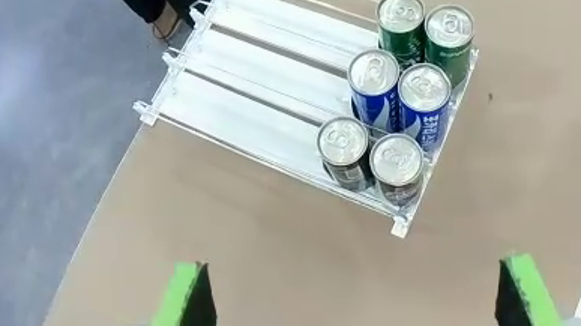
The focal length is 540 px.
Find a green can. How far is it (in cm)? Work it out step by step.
Position in the image: (449, 24)
Endpoints: (427, 46), (470, 46)
Span in pixels = 470 - 427 = 43 px
Real span: about 4.5 cm
Depth = focal length * real span / span in pixels = 540 * 4.5 / 43 = 56.5 cm
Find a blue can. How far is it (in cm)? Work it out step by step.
Position in the image: (425, 84)
Endpoints: (401, 108), (448, 108)
Span in pixels = 448 - 401 = 47 px
Real span: about 4.5 cm
Depth = focal length * real span / span in pixels = 540 * 4.5 / 47 = 51.7 cm
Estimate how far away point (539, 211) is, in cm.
60.3
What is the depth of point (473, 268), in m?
0.586
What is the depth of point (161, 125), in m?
0.691
